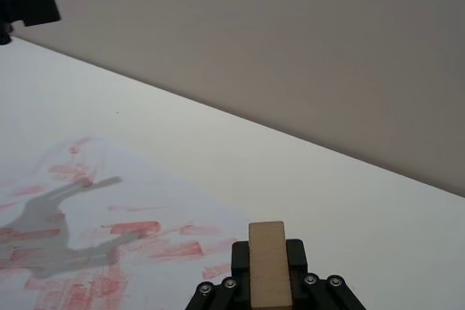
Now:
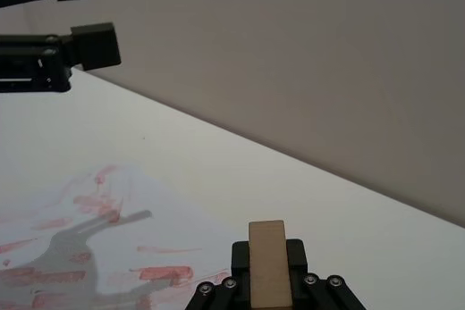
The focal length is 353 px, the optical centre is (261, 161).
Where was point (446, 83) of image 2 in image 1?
[395, 44]
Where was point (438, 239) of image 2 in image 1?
[392, 192]
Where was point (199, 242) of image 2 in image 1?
[167, 201]
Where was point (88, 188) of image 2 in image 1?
[63, 158]
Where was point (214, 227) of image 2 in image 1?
[181, 187]
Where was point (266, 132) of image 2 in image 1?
[235, 102]
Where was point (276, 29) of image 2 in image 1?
out of view
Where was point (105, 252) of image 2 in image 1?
[78, 212]
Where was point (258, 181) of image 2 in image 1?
[226, 147]
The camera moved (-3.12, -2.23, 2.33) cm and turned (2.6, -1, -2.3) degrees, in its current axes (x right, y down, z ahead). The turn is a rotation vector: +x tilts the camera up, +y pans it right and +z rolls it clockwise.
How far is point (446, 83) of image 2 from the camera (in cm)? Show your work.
Match in image 1: (395, 44)
Lens distortion: small
Without the rotation = (395, 44) rotated by (-2.6, 1, 2.3) degrees = (404, 66)
Disparity in x = 404 - 446 = -42 px
Pixels from centre = 404 - 261 = 143 px
Depth = (focal length * move right - pixels from centre * move ahead) / disparity = (353 * (-3.12) - 143 * 2.33) / (-42) = (-1101.36 - 333.19) / (-42) = -1434.55 / (-42) = 34.2 cm
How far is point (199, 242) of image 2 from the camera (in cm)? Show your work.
Match in image 1: (167, 201)
Lens distortion: small
Without the rotation = (167, 201) rotated by (-2.6, 1, 2.3) degrees = (171, 213)
Disparity in y = 213 - 242 = -29 px
Pixels from centre = 213 - 161 = 52 px
Depth = (focal length * move down - pixels from centre * move ahead) / disparity = (353 * (-2.23) - 52 * 2.33) / (-29) = (-787.19 - 121.16) / (-29) = -908.35 / (-29) = 31.3 cm
